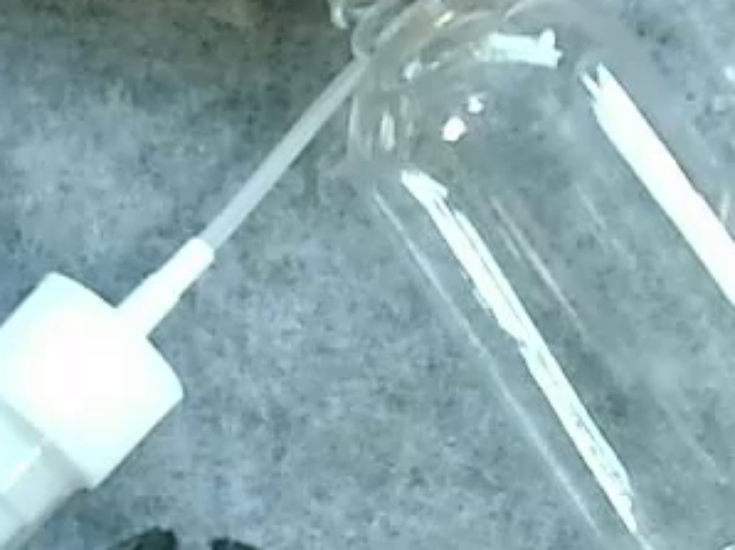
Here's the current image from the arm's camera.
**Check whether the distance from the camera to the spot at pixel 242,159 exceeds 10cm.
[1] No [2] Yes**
2

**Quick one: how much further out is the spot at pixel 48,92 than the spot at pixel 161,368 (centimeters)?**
2.2cm

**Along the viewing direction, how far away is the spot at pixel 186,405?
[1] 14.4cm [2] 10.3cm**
1

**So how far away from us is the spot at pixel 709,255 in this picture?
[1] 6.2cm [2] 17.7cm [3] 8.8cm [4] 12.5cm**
2

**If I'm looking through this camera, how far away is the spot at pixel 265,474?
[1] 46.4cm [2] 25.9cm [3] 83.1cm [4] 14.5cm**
4

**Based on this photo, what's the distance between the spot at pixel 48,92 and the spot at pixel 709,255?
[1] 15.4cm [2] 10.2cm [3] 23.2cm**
2

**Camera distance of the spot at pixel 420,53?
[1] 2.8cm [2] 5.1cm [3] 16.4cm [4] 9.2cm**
3

